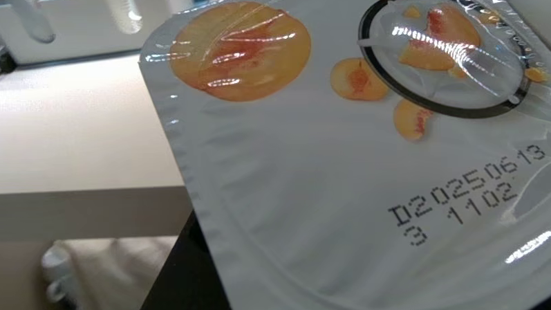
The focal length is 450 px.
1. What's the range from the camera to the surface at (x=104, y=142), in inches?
22.3 in
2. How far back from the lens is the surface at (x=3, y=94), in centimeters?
69.6 cm
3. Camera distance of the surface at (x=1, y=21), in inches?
27.4 in
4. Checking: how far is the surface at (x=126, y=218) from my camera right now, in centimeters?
53.9 cm
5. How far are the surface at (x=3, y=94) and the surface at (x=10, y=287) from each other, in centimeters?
34.9 cm
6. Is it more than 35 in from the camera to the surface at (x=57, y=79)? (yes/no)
no
